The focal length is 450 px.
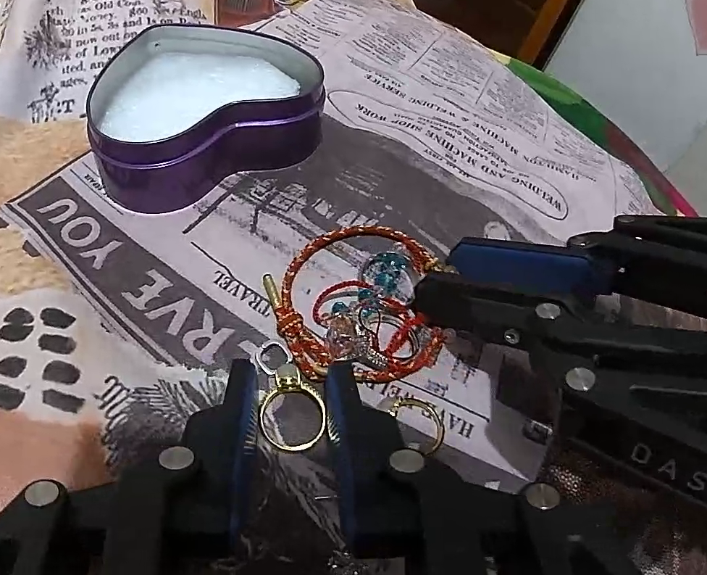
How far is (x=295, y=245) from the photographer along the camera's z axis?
0.157m

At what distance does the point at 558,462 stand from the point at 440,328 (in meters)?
0.060

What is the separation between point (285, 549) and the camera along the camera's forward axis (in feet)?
0.290

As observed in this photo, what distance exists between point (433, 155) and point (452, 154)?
0.011 metres

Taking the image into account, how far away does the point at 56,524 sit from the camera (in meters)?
0.053

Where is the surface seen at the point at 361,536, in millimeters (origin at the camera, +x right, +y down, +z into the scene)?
(2, 42, 67)

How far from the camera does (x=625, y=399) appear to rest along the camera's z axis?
77mm

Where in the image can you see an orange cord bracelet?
[352, 312]

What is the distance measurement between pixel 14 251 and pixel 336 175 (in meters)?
0.128

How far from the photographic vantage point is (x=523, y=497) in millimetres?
70

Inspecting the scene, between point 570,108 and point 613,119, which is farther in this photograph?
point 613,119

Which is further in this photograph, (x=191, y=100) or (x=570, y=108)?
(x=570, y=108)

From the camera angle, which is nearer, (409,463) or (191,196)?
(409,463)

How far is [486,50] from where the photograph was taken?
0.304 m

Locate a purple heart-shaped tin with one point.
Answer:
(206, 138)

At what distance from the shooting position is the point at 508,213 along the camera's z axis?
186mm

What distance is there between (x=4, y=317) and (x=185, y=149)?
0.273 ft

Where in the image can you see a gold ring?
(289, 420)

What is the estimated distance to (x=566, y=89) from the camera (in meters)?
0.310

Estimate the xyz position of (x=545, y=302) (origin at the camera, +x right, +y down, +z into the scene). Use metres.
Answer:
(0.052, 0.004, 0.113)
